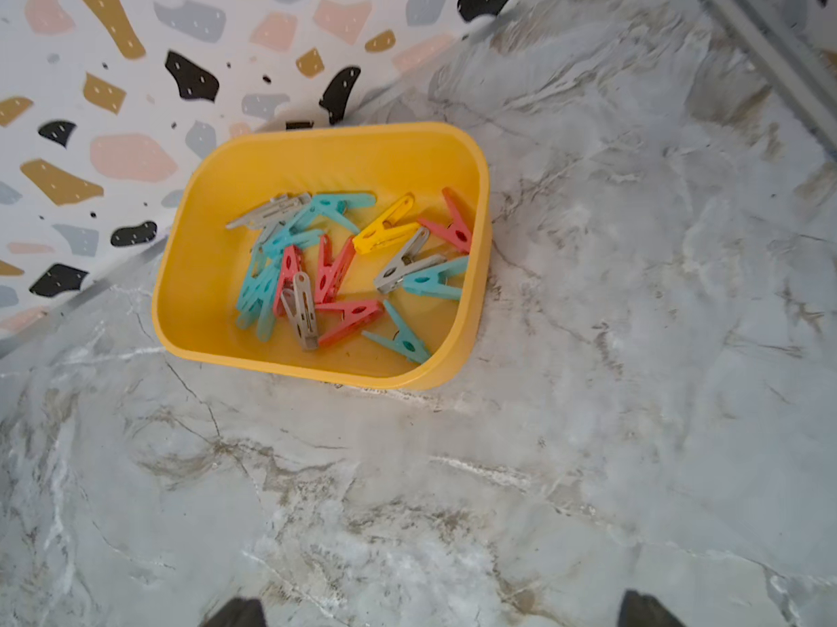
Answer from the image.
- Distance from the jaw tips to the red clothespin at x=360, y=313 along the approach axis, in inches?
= 9.9
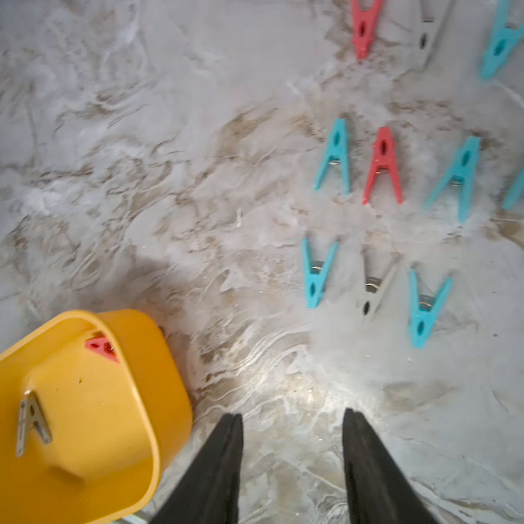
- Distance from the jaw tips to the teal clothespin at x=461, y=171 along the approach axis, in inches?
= 6.0
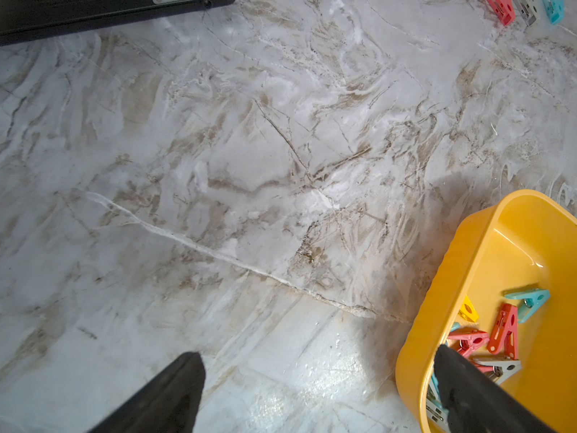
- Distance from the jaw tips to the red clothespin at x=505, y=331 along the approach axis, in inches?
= 5.0
